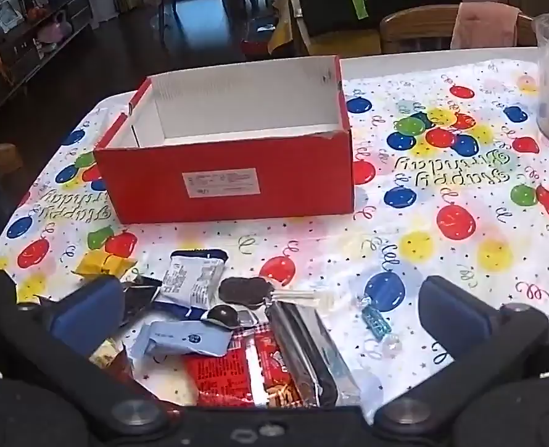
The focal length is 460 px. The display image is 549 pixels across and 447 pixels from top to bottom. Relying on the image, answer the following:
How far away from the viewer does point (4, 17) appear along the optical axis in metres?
3.01

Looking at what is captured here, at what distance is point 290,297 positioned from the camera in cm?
43.2

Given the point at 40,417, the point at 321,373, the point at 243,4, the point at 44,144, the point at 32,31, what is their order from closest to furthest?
the point at 40,417 → the point at 321,373 → the point at 44,144 → the point at 32,31 → the point at 243,4

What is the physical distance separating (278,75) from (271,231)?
9.67 inches

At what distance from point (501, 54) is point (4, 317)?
94.0 centimetres

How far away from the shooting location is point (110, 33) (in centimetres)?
396.8

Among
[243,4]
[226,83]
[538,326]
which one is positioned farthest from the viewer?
[243,4]

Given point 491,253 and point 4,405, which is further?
point 491,253

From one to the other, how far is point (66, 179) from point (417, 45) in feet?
2.89

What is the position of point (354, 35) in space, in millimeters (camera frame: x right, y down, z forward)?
(407, -934, 2144)

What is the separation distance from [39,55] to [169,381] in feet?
11.91

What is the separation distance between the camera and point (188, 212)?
1.719 ft

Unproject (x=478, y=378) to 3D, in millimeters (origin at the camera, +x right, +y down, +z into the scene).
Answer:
(33, 26, 67)

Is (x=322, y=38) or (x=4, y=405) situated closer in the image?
(x=4, y=405)

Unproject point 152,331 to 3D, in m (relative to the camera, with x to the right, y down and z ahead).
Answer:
(-0.105, 0.095, 0.385)

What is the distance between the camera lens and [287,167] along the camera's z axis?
1.542 ft

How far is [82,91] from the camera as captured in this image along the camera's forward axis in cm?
290.8

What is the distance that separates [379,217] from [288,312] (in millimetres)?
177

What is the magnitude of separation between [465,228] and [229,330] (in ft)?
0.87

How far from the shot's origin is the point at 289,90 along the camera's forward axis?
2.080 ft

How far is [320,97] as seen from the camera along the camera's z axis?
0.64 m

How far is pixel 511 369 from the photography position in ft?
0.24

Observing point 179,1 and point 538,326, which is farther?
point 179,1
